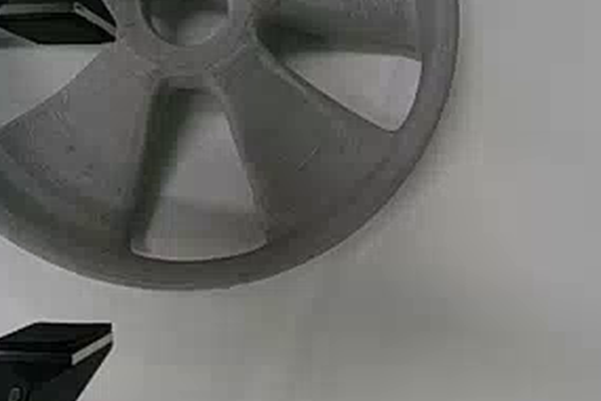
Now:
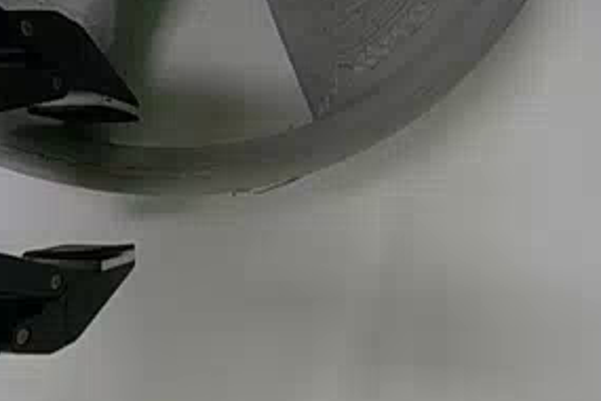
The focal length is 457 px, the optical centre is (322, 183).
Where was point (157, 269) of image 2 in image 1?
[146, 330]
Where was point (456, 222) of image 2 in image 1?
[353, 314]
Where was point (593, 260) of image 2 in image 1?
[447, 347]
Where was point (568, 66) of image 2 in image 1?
[443, 212]
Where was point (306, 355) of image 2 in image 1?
[241, 395]
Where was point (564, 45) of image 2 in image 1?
[441, 197]
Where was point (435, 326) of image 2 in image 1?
[331, 382]
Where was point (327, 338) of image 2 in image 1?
[257, 385]
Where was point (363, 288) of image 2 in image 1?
[284, 353]
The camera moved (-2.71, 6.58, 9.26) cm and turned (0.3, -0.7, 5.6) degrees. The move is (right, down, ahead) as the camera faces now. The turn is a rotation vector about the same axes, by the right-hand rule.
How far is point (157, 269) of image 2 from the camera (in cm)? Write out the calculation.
Match in image 1: (146, 330)
Lens distortion: small
Without the rotation = (146, 330) rotated by (-0.3, 0.7, -5.6) degrees = (167, 348)
Shift in y = 348 - 269 = 79 px
Pixels from centre = 348 - 183 = 165 px
Depth = (focal length * move down - pixels from centre * move ahead) / shift = (457 * 6.58 - 165 * 9.26) / 79 = (3007.06 - 1527.9) / 79 = 1479.16 / 79 = 18.7 cm
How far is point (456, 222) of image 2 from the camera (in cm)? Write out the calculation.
Match in image 1: (353, 314)
Lens distortion: small
Without the rotation = (353, 314) rotated by (-0.3, 0.7, -5.6) degrees = (371, 313)
Shift in y = 313 - 222 = 91 px
Pixels from centre = 313 - 183 = 130 px
Depth = (focal length * move down - pixels from centre * move ahead) / shift = (457 * 6.58 - 130 * 9.26) / 91 = (3007.06 - 1203.8) / 91 = 1803.26 / 91 = 19.8 cm
